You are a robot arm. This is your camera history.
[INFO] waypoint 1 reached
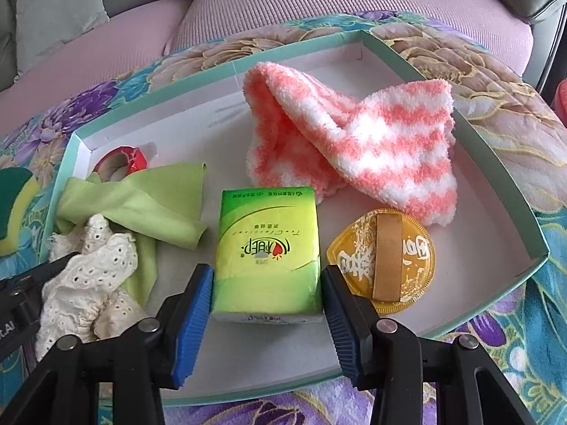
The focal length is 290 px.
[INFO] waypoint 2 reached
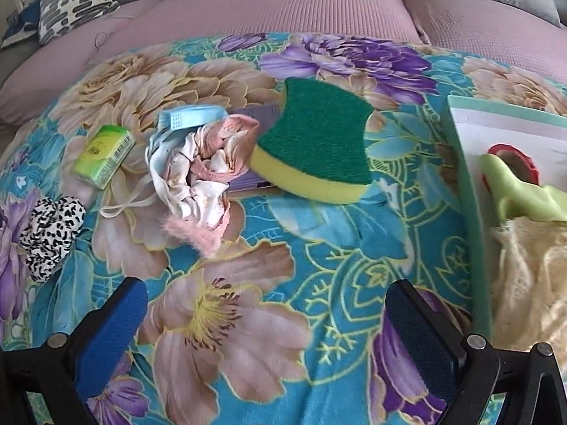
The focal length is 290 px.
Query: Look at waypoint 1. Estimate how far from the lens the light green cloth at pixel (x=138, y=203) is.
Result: The camera's distance to the light green cloth at pixel (x=138, y=203) comes out to 154 millimetres.
